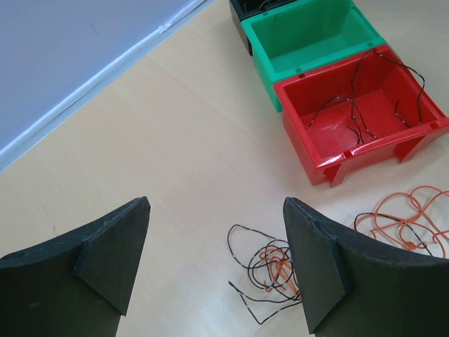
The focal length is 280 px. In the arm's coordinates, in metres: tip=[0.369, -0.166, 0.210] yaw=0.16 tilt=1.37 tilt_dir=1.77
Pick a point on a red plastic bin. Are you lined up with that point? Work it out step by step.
Red plastic bin: pixel (396, 137)
Where the gripper would land, going straight down: (254, 261)
Offset right in the image ≈ 0.155 m
Offset up in the image ≈ 0.101 m
Image right, in the arm's axes = (cos(yaw), sin(yaw)) = (cos(0.16), sin(0.16)) = (0.987, 0.159)
Image up, in the arm's axes = (-sin(yaw), cos(yaw)) = (-0.159, 0.987)
Move = offset right × image right + offset up × image up = 0.155 × (0.987, 0.159) + 0.101 × (-0.159, 0.987) = (0.137, 0.124) m
New position = tip + move = (0.369, -0.166) + (0.137, 0.124) = (0.506, -0.042) m
Length of the move = √(0.137² + 0.124²) = 0.185 m
Lined up (within 0.02 m)? 0.185 ≥ 0.02, so no
